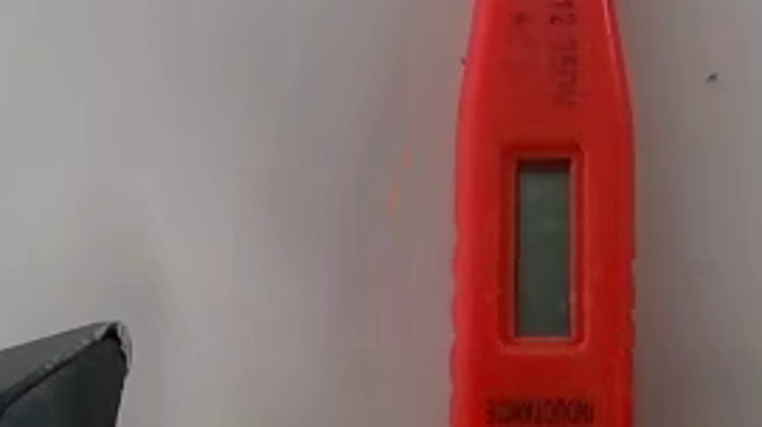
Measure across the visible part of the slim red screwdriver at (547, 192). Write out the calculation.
Real size ≈ 1.6 cm
Endpoints: (459, 192), (634, 192)
Size in the image = 634 - 459 = 175 px
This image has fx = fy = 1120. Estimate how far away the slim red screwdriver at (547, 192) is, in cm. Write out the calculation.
Distance = focal length · real size / size in the image = 1120 · 1.6 / 175 = 10.2 cm
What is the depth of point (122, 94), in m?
0.121
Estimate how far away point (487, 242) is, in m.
0.101
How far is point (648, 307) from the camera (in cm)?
11.0
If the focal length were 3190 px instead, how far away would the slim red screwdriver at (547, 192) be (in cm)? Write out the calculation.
Distance = focal length · real size / size in the image = 3190 · 1.6 / 175 = 29.2 cm
